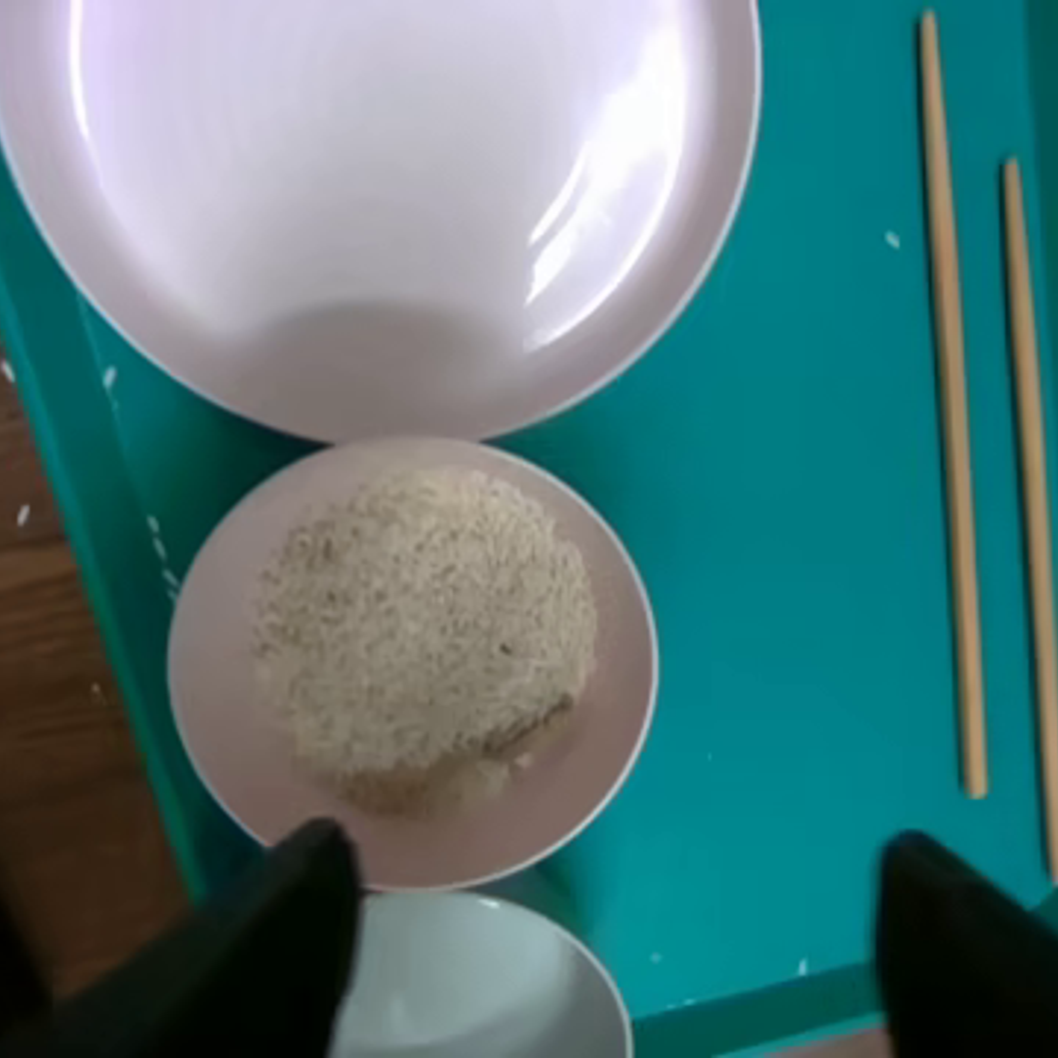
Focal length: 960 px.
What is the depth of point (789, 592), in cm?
29.7
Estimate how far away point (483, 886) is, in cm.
26.5
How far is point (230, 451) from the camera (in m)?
0.267
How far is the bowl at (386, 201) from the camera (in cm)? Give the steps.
True span ~ 17.2 cm
Opposite edges: (36, 220), (730, 220)
Span in the image = 730 - 36 = 694 px
Distance from the camera = focal length * true span / span in the image = 960 * 17.2 / 694 = 23.8 cm
